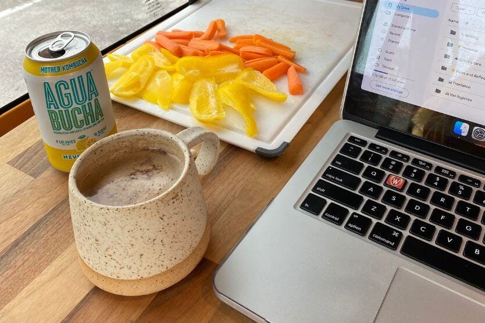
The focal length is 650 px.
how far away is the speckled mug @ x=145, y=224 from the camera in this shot 41.3 cm
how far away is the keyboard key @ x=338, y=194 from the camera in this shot 49.9 cm
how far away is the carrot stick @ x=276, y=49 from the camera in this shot 69.5 cm
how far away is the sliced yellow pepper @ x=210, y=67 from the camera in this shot 64.6 cm
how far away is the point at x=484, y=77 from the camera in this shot 49.3 cm
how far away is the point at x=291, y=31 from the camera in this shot 76.5 cm
